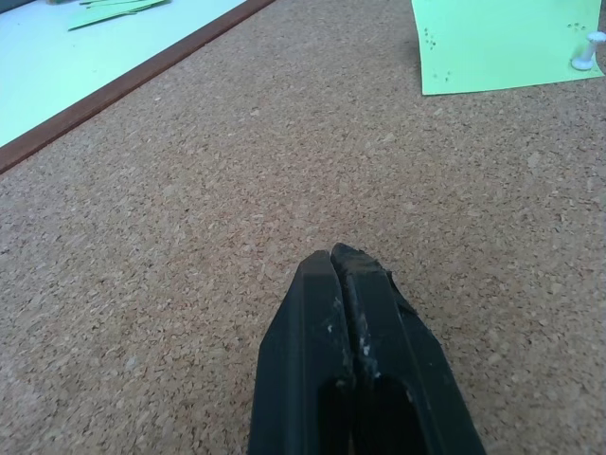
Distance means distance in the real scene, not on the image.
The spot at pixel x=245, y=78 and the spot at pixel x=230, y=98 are 1.9 cm apart.
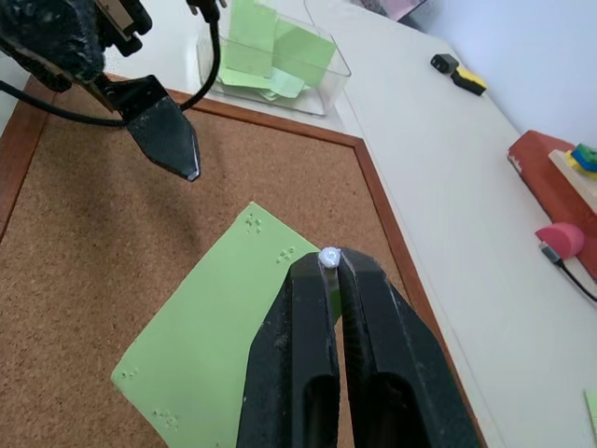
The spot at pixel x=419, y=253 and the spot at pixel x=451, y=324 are 6.8 cm apart.
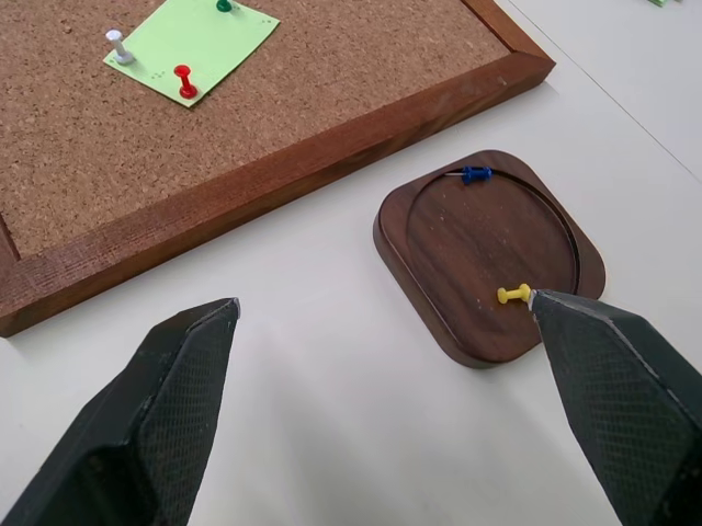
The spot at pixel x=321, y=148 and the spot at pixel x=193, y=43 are 8.6 cm apart.
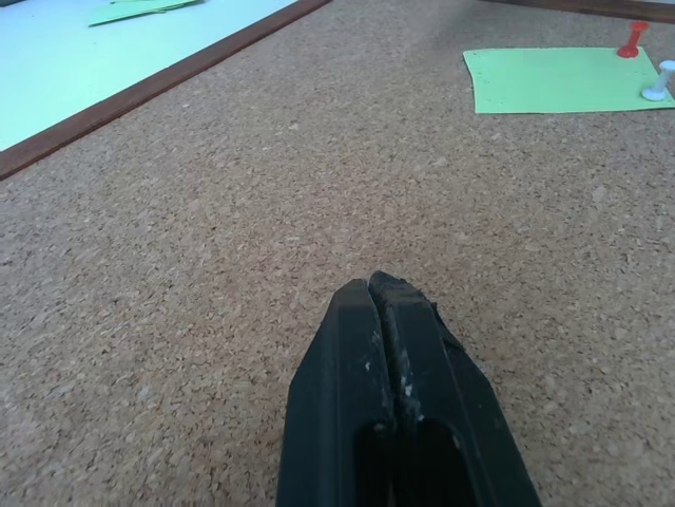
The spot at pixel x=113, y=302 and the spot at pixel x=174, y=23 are 26.9 cm apart.
